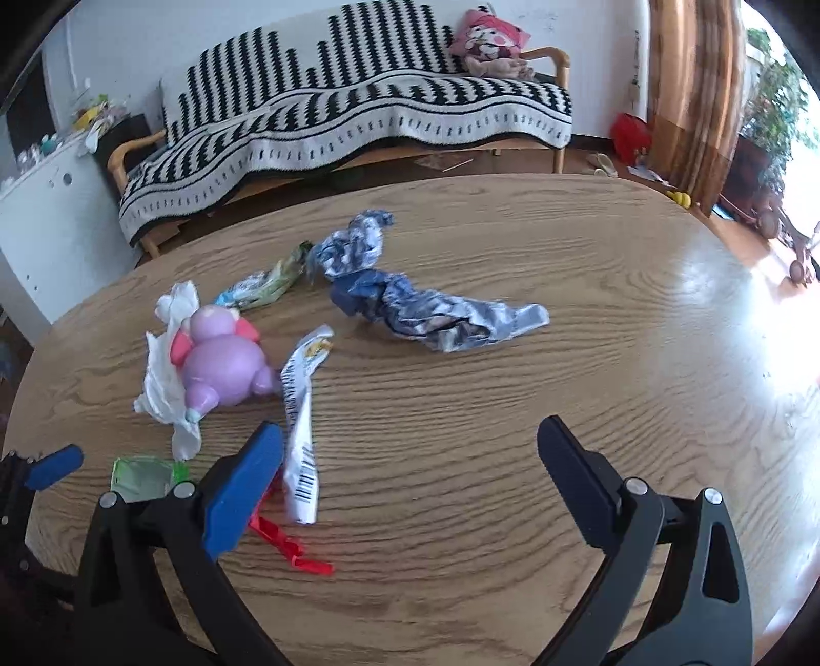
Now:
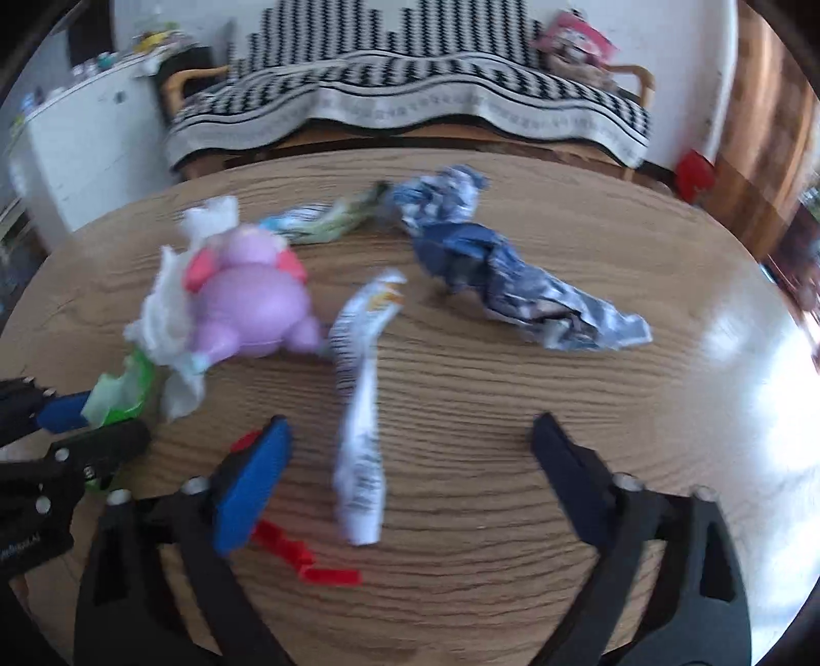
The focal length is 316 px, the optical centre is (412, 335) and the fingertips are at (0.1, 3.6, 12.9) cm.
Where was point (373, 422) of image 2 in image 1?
[310, 436]
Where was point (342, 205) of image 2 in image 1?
[277, 270]
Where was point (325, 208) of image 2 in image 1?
[265, 274]
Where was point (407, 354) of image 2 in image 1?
[341, 380]
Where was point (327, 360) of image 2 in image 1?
[282, 397]
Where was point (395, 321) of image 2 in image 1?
[329, 358]
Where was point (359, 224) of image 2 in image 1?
[293, 282]
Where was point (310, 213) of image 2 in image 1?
[254, 282]
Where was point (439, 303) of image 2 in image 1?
[365, 332]
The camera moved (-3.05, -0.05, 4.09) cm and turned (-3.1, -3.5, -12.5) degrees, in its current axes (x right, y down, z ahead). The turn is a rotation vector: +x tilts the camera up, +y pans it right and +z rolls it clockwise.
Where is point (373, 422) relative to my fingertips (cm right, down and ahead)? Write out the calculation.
Same point in image 1: (310, 436)
Lens distortion: too large to triangulate
Estimated depth: about 10.0 cm
Right of the camera: about -1.3 cm
Down from the camera: about 2.9 cm
Offset = (right, down, depth) - fingertips = (-1.3, 2.9, 10.0) - (0.1, 3.6, 12.9) = (-1.4, -0.7, -2.9) cm
Is that point where the fingertips would close? maybe
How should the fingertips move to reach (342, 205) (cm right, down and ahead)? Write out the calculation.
Same point in image 1: (277, 270)
Lens distortion: too large to triangulate
Estimated depth: about 17.6 cm
Right of the camera: about -4.2 cm
Down from the camera: about -7.9 cm
Offset = (right, down, depth) - fingertips = (-4.2, -7.9, 17.6) - (0.1, 3.6, 12.9) = (-4.3, -11.5, 4.7) cm
Is that point where the fingertips would close? no
